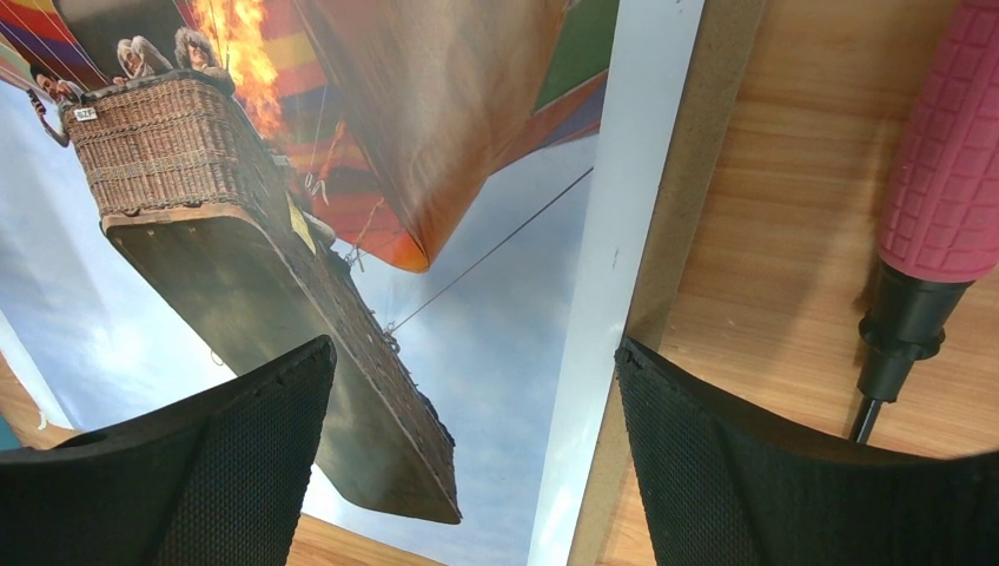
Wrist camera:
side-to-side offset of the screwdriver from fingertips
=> right: 3.8 inches
